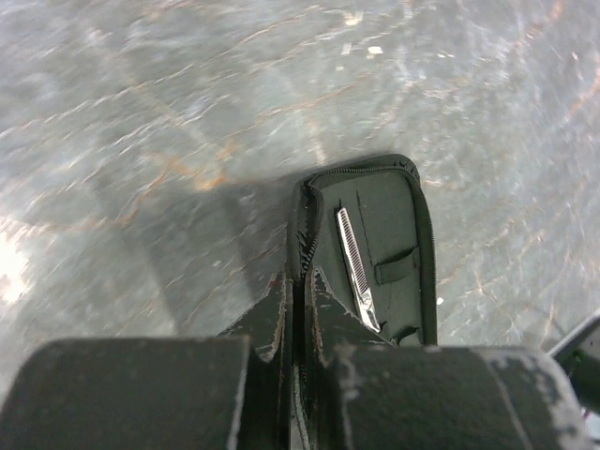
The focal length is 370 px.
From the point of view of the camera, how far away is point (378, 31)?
236 mm

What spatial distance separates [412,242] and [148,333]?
0.621ft

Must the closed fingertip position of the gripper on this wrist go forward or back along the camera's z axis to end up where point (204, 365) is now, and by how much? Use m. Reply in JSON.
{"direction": "back", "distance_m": 0.117}

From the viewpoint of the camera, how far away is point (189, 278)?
0.196 m

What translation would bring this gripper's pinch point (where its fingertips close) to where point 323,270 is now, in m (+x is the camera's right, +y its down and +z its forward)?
(0.014, 0.010, 0.089)

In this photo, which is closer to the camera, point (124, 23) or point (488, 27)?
point (124, 23)

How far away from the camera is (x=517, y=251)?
0.363 m

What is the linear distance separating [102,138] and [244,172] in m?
0.070

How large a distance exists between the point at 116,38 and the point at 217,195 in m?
0.084

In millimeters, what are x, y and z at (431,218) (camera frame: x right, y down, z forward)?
(99, -6, 289)

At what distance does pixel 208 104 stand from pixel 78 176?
70mm

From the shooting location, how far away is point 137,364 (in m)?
0.033

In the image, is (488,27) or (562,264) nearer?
(488,27)

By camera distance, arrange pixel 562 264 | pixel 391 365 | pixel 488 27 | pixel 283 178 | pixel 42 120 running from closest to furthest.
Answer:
pixel 391 365 → pixel 42 120 → pixel 283 178 → pixel 488 27 → pixel 562 264

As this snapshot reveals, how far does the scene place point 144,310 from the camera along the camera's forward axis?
0.186 m

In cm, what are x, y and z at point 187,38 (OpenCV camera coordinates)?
(-5.8, -9.1, 17.8)

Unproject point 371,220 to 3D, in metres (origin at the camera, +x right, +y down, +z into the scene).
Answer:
(0.046, -0.004, 0.254)

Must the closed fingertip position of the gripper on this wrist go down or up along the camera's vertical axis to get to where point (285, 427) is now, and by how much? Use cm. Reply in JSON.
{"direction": "down", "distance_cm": 1.9}

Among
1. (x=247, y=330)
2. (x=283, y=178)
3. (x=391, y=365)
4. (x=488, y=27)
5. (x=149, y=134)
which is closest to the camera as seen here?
(x=391, y=365)

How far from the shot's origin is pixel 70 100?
0.157 metres

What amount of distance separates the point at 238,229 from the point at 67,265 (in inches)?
3.29

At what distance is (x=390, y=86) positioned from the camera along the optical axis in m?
0.248

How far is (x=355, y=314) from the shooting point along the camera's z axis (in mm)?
257

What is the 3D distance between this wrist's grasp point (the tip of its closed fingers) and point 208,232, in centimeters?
7.2

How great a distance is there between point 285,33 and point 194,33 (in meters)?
0.051

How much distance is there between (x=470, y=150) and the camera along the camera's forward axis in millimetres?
302

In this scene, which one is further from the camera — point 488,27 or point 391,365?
point 488,27
